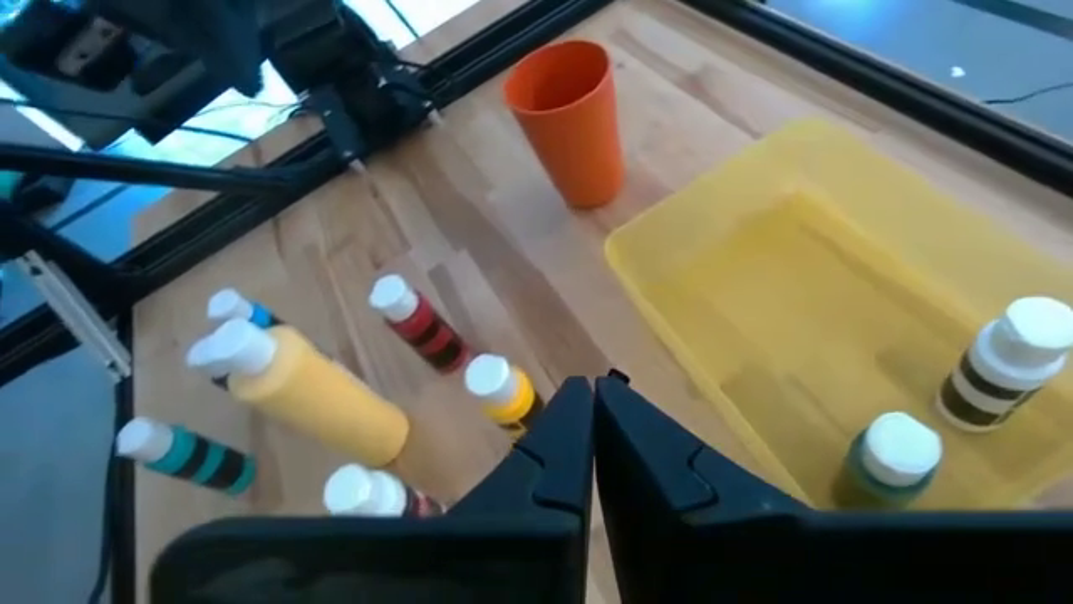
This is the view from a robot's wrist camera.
To pick up the yellow-bodied bottle at (289,380), how wide is it across? Answer in cm.
Answer:
4.6 cm
From where this photo was taken, how far away is the white cap at (902,443)? Answer in cm.
Answer:
22.9 cm
how far the yellow-bodied bottle at (289,380) from the white cap at (902,443)
Answer in cm.
Answer:
31.2 cm
For my depth test, please say which of the yellow tray at (817,277) and the white bottle at (1015,358) is the farther object.
Answer:
the yellow tray
